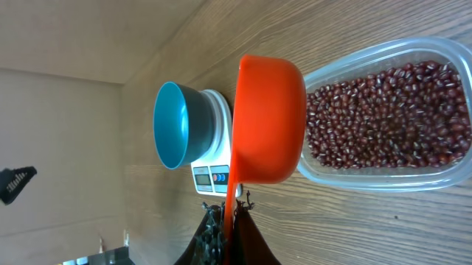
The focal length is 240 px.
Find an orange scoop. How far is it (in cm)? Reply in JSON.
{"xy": [269, 117], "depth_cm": 8.7}
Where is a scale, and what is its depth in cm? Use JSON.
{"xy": [210, 166], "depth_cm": 49.3}
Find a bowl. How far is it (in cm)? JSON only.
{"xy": [414, 50], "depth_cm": 18.3}
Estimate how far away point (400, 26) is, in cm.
24.6
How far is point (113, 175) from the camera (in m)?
1.094
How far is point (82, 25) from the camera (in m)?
0.612
